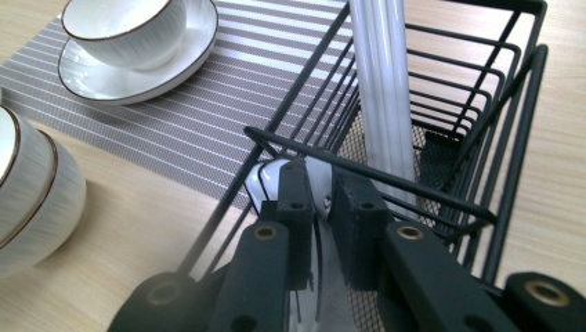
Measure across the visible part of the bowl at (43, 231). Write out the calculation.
True size ~ 8.3 cm
Edges: (25, 267), (70, 154)
Size in pixels = sqrt((70 - 25)**2 + (267 - 154)**2) = 122 px
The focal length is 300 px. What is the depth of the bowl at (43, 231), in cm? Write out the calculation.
Distance = focal length * true size / size in pixels = 300 * 8.3 / 122 = 20.4 cm
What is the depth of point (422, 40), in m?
0.310
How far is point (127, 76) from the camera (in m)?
0.339
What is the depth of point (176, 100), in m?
0.315
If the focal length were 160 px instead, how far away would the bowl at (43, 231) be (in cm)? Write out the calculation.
Distance = focal length * true size / size in pixels = 160 * 8.3 / 122 = 10.9 cm
